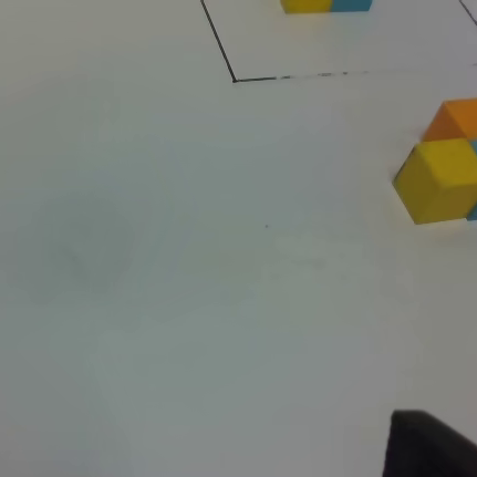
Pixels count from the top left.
1. Must the jaws be moved left so they line up with the yellow block at pixel x=442, y=182?
[1] Yes
[2] No
2
2. Compute the lateral displacement of the orange cube from the center of the fingertips.
[1] right: 8.4 inches
[2] left: 8.4 inches
1
3. In this picture, how far from the camera is the yellow block at pixel x=442, y=182?
[1] 8.8 inches
[2] 33.3 inches
[3] 17.1 inches
3
